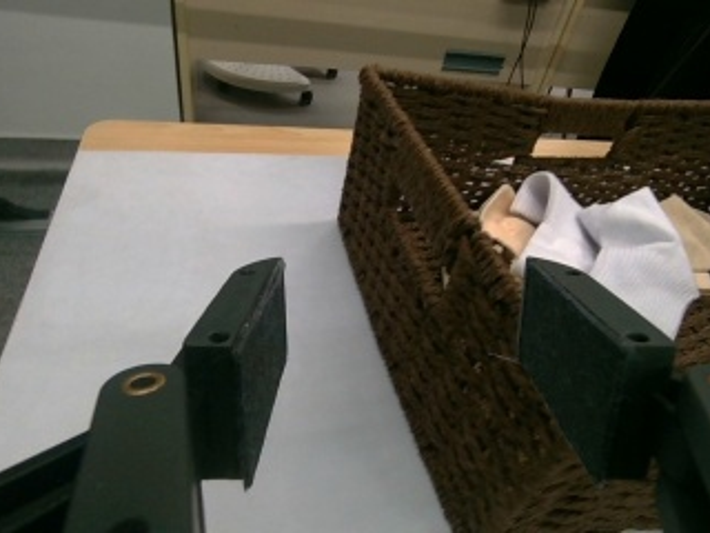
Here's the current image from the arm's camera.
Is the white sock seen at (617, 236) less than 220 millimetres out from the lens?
no

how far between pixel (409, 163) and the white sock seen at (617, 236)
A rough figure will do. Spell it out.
one hundred ninety-one millimetres

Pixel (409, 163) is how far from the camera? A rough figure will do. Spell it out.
two hundred forty-four millimetres

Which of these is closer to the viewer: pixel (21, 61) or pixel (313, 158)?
pixel (313, 158)

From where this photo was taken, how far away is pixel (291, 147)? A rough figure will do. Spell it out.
four hundred ninety-four millimetres

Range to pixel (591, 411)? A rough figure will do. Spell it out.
seventy-seven millimetres

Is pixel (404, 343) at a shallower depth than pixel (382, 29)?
yes

